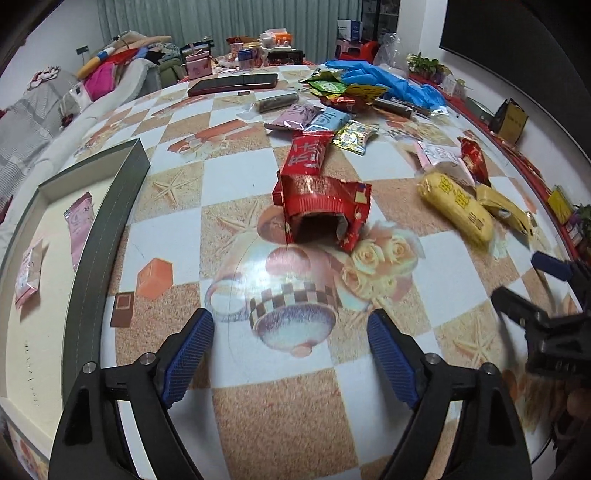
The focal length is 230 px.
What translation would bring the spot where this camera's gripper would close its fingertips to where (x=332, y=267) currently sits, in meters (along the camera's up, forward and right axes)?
(0.026, 0.003, 0.025)

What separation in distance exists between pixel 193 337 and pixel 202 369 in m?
0.028

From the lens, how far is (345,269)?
132mm

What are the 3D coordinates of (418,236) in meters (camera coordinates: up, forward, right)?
(0.012, 0.146, 0.093)

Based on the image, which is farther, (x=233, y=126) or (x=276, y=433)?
(x=233, y=126)

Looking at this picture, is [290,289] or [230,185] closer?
[290,289]

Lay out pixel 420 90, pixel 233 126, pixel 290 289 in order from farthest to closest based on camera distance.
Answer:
pixel 420 90
pixel 233 126
pixel 290 289

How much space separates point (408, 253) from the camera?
5.46 inches

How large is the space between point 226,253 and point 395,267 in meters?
0.107

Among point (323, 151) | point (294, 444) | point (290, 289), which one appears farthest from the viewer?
point (323, 151)

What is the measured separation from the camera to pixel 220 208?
0.159 metres

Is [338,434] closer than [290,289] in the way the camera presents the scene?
Yes

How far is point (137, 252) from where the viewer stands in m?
0.140

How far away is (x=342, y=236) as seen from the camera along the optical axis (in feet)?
0.443

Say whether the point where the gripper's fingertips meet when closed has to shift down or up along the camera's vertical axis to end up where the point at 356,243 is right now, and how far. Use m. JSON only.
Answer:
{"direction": "up", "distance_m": 0.041}

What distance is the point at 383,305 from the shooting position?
0.397 feet

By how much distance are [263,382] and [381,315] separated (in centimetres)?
6.8

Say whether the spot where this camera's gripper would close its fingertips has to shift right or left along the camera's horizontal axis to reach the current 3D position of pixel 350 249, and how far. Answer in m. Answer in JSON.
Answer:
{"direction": "right", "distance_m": 0.038}

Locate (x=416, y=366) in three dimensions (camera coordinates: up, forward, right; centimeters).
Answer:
(-4.2, 6.5, 4.6)

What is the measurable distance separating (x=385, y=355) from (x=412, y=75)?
7.857 feet

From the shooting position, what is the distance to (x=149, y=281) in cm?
12.8

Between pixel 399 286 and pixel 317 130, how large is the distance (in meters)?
0.160

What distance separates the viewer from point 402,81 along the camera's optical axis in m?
0.275

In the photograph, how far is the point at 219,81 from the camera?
32.1cm

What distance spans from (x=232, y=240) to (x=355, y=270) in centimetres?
8.0

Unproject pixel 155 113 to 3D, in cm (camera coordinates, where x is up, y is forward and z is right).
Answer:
(23.5, 28.1, -22.7)

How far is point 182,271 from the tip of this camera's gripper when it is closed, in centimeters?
7.1
